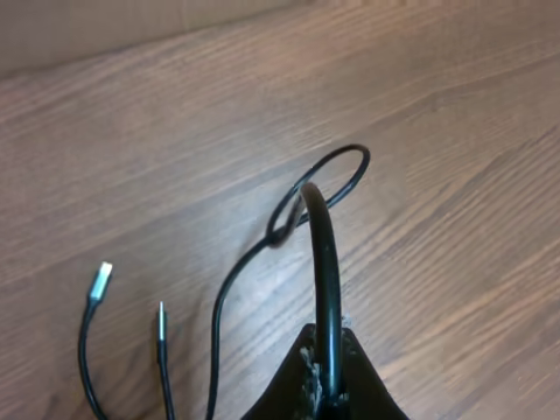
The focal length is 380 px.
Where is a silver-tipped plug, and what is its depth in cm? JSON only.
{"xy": [99, 287], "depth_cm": 30.3}
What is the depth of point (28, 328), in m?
0.285
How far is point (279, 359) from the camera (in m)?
0.329
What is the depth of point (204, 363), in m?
0.313
